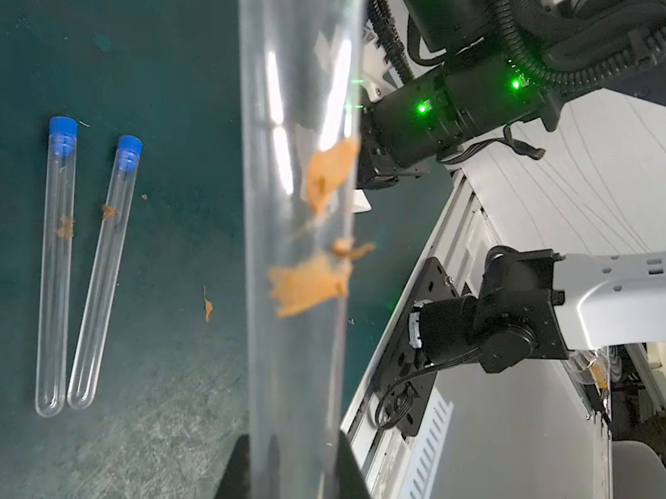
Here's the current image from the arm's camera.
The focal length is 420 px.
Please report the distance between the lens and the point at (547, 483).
626 millimetres
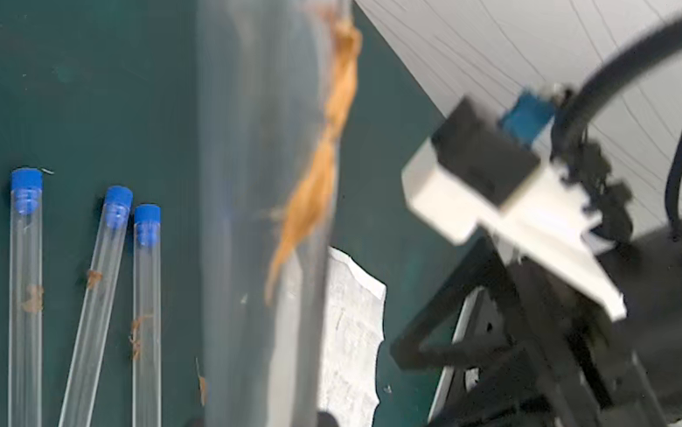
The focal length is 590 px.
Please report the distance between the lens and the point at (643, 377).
249 millimetres
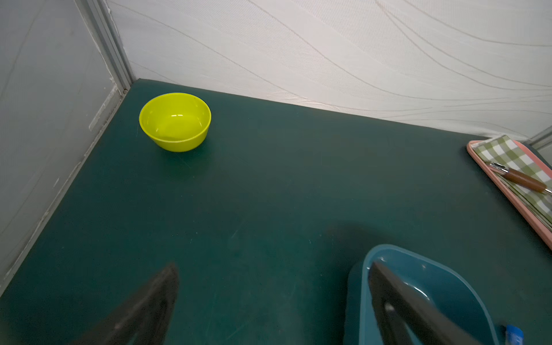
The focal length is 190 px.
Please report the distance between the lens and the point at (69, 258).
243 millimetres
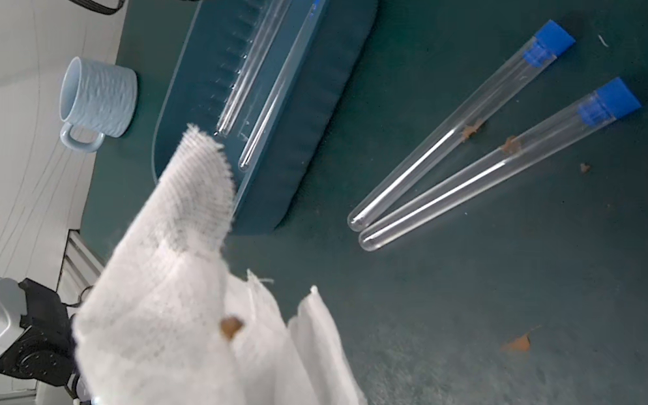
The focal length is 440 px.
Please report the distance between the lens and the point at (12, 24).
589 millimetres
